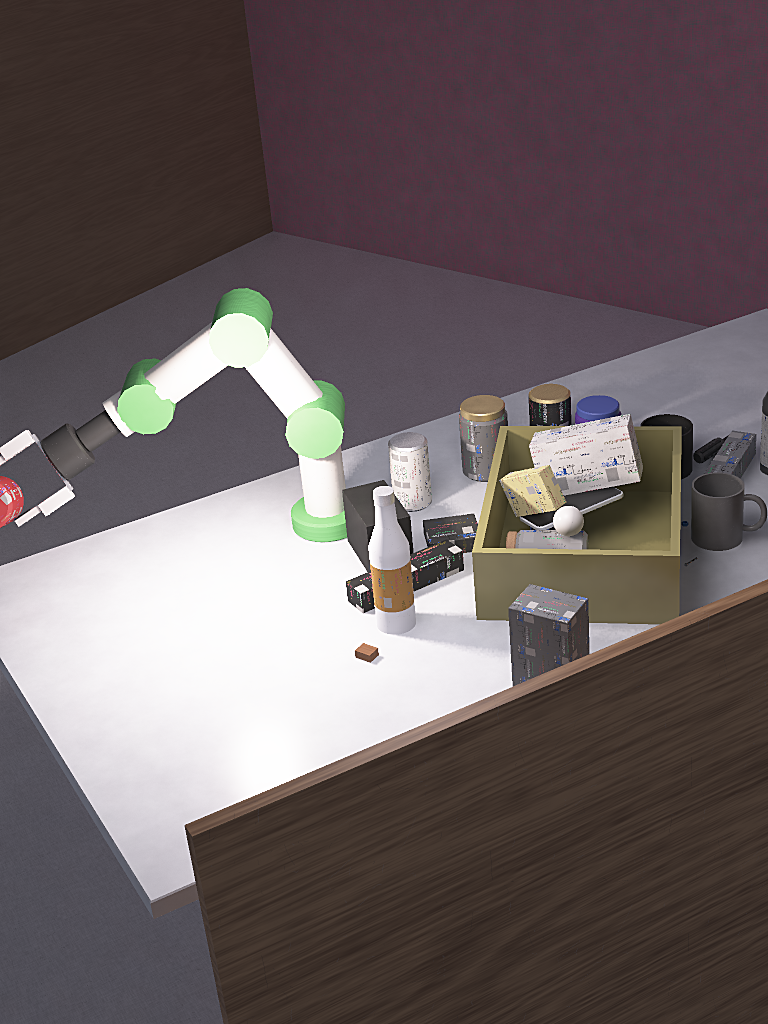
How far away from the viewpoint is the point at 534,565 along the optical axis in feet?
7.52

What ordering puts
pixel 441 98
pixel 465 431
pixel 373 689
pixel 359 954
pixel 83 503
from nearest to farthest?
pixel 359 954
pixel 373 689
pixel 465 431
pixel 83 503
pixel 441 98

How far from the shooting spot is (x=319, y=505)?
258.1 cm

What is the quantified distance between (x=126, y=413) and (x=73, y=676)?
0.48 m

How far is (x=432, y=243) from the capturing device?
6073 mm

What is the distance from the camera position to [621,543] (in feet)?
8.21

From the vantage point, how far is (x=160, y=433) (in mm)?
5073

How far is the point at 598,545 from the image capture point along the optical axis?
98.61 inches

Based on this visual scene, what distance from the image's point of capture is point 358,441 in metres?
4.91

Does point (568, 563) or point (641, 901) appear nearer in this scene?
point (641, 901)

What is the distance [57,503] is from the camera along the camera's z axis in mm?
2613

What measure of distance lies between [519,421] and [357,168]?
347.5 centimetres

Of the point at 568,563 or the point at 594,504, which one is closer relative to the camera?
the point at 568,563

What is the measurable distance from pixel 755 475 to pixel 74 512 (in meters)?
2.54

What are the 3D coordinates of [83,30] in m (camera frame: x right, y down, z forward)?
(-1.073, -1.719, 5.588)

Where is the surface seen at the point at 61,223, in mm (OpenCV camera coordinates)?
(-1183, -1058, 5743)

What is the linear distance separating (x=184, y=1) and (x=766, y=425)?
4.00 meters
